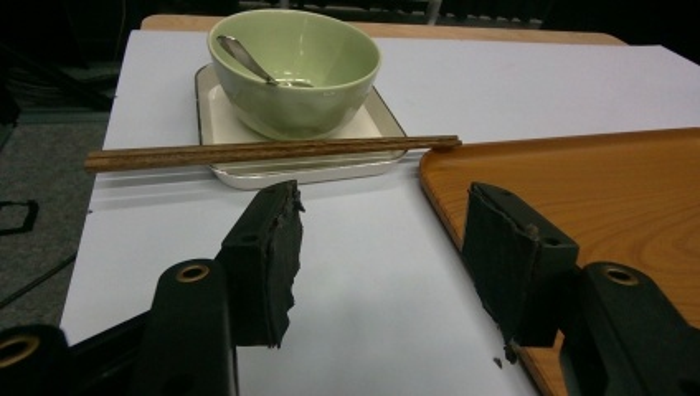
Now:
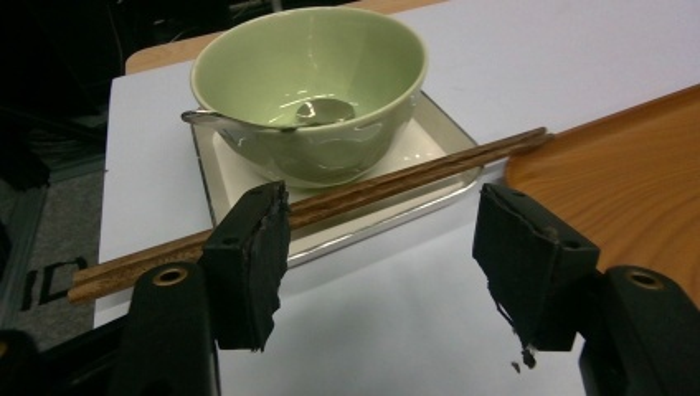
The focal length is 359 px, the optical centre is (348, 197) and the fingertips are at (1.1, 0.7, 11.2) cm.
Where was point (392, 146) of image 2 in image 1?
[344, 120]
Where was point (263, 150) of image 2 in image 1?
[250, 100]
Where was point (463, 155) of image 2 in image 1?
[393, 140]
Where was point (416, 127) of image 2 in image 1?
[365, 113]
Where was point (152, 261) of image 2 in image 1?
[151, 155]
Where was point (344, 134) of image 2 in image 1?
[311, 99]
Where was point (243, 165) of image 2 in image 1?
[230, 115]
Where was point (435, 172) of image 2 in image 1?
[370, 145]
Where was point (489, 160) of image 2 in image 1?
[411, 147]
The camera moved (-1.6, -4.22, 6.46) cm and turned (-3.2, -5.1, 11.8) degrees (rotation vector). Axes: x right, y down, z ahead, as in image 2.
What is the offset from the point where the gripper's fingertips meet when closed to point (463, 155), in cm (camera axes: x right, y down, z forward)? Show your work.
In image 1: (393, 140)
Lens distortion: small
With the camera's turn undone = (393, 140) rotated by (3.2, 5.1, -11.8) degrees = (411, 107)
Disparity in x = 411 − 463 = -52 px
Pixels from centre = 411 − 348 = 63 px
Depth = (focal length × move right − pixels from centre × move ahead) ÷ disparity = (359 × (-1.6) − 63 × 6.46) ÷ (-52) = (-574.4 − 406.98) ÷ (-52) = -981.38 ÷ (-52) = 18.9 cm
Right of the camera = (x − centre x) × depth ÷ focal length = (463 − 348) × 18.9 ÷ 359 = 6.1 cm
Down from the camera = (y − centre y) × depth ÷ focal length = (155 − 197) × 18.9 ÷ 359 = -2.2 cm
Offset = (right, down, depth) − fingertips = (6.1, -2.2, 18.9) − (1.1, 0.7, 11.2) = (5.0, -2.9, 7.7) cm
Would the fingertips close on that exact spot? no
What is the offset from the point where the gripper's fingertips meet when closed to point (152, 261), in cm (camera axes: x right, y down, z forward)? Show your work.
In image 1: (151, 155)
Lens distortion: small
With the camera's turn undone = (151, 155) rotated by (3.2, 5.1, -11.8) degrees = (184, 173)
Disparity in y = 173 − 261 = -88 px
Pixels from centre = 173 − 197 = -24 px
Depth = (focal length × move down − pixels from centre × move ahead) ÷ disparity = (359 × (-4.22) − (-24) × 6.46) ÷ (-88) = (-1514.98 − (-155.04)) ÷ (-88) = -1359.94 ÷ (-88) = 15.5 cm
Right of the camera = (x − centre x) × depth ÷ focal length = (152 − 348) × 15.5 ÷ 359 = -8.5 cm
Down from the camera = (y − centre y) × depth ÷ focal length = (261 − 197) × 15.5 ÷ 359 = 2.8 cm
Offset = (right, down, depth) − fingertips = (-8.5, 2.8, 15.5) − (1.1, 0.7, 11.2) = (-9.6, 2.1, 4.3) cm
Would the fingertips close on that exact spot? no
